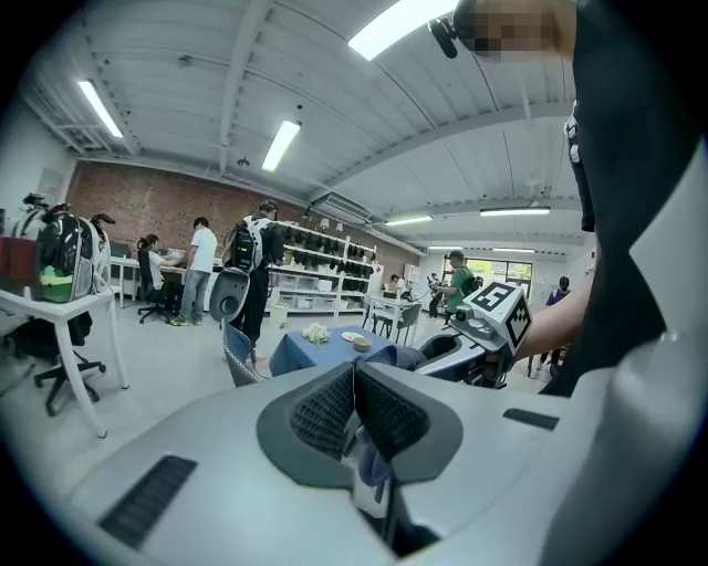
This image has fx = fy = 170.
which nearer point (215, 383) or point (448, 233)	point (215, 383)
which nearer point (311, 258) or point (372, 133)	point (372, 133)
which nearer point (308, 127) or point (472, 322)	point (472, 322)
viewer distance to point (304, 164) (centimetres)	268
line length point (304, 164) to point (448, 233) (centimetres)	468
